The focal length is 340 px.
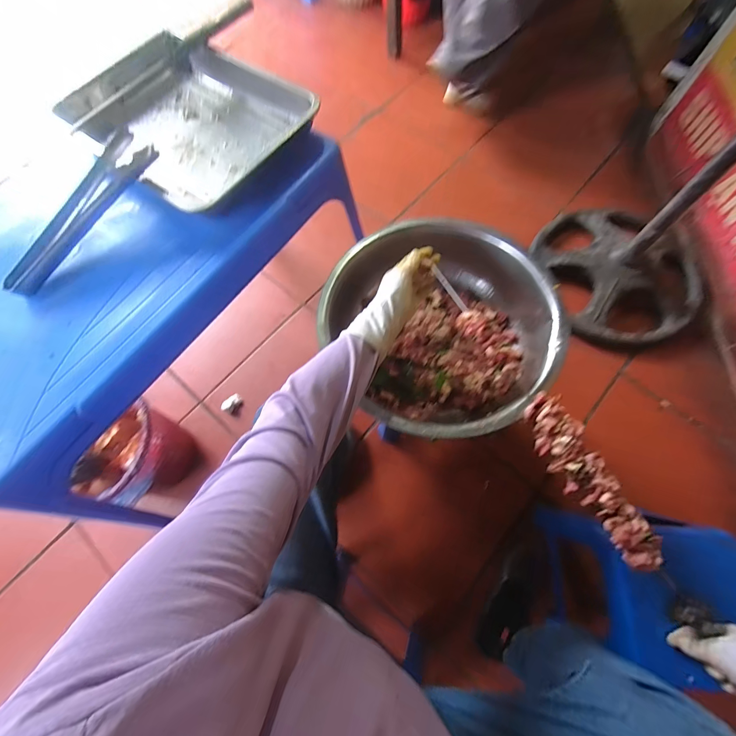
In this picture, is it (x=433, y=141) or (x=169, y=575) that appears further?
(x=433, y=141)

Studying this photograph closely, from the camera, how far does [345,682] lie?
249 mm

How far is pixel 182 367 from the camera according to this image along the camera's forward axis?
95.9 centimetres

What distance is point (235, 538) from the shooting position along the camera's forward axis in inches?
8.42

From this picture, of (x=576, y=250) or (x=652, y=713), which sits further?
(x=576, y=250)

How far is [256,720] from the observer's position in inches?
6.54

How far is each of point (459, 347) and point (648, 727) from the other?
1.737 feet

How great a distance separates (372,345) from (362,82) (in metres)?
1.49

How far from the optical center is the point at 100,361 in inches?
17.77

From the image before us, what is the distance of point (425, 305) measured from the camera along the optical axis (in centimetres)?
68.6

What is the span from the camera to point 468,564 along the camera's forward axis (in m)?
0.78

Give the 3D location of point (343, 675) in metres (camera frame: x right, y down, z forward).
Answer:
(-0.018, 0.232, 0.256)

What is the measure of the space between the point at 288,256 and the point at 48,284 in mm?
640

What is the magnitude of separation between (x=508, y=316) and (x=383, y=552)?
1.962 ft

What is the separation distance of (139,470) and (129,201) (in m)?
0.48

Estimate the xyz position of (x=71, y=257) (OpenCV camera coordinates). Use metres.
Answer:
(-0.435, -0.162, 0.497)

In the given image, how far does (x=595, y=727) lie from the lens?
36.9 centimetres

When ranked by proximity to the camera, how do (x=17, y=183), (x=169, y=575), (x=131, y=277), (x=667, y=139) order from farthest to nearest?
(x=667, y=139) → (x=17, y=183) → (x=131, y=277) → (x=169, y=575)

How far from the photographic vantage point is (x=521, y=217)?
118.4 cm

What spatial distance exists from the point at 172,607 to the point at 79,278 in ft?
1.72

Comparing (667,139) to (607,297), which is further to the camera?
(667,139)

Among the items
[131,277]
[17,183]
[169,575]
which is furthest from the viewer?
[17,183]

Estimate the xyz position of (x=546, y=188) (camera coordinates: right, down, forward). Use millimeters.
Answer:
(645, -648, 1220)
